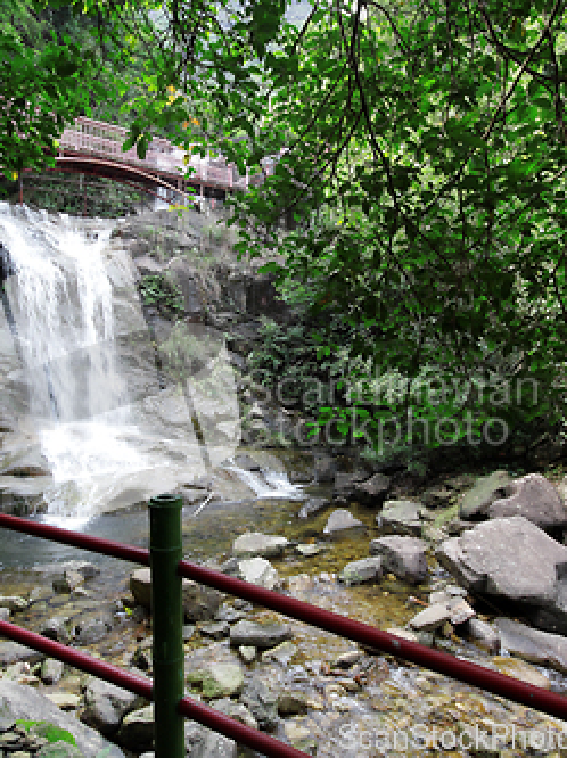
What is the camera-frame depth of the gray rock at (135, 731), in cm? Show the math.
Edge pixels: (140, 707), (140, 752)
Physical size across the line of sight ≈ 26.6 cm
Apparent size = 752 - 707 = 45 px
Focal length ≈ 520 px
Depth = focal length * physical size / apparent size = 520 * 26.6 / 45 = 307.4 cm
